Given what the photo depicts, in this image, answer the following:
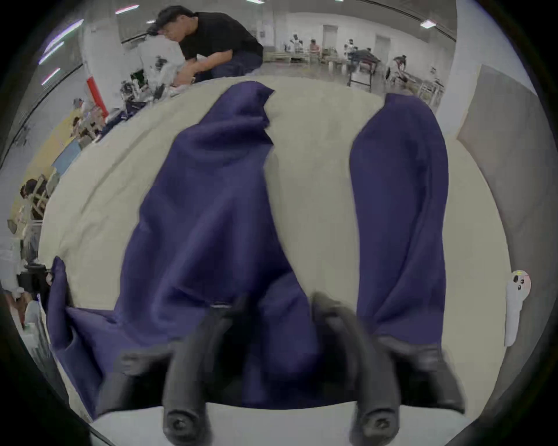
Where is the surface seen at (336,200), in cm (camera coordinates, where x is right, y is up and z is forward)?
(5.6, 2.3, 15.3)

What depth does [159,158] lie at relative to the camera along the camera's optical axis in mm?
204

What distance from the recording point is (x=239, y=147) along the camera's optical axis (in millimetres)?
147

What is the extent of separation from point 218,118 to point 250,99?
4.8cm

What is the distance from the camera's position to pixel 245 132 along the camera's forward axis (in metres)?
0.15

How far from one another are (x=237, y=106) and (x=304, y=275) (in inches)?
8.06

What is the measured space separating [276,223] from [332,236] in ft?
0.16

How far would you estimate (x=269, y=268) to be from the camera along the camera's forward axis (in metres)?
0.10

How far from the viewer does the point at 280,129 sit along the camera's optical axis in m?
0.23

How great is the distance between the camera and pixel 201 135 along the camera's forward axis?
139 mm

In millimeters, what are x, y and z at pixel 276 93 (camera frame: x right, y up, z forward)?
(-6, 343, 347)

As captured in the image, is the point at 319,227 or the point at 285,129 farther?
the point at 285,129

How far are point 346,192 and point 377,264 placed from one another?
0.08 metres

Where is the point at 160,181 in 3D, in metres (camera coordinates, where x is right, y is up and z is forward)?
(-0.114, 0.041, 0.130)

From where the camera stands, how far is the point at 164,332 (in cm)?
7.6

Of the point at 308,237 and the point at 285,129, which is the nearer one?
the point at 308,237

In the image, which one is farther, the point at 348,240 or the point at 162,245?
the point at 348,240

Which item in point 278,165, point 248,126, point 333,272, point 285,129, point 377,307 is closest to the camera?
point 377,307

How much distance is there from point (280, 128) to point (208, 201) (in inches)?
6.91

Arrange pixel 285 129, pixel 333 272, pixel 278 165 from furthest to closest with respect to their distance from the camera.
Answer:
pixel 285 129, pixel 278 165, pixel 333 272

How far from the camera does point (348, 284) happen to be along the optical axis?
0.12 meters

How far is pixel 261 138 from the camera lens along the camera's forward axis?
155mm

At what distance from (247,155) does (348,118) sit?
0.799 ft
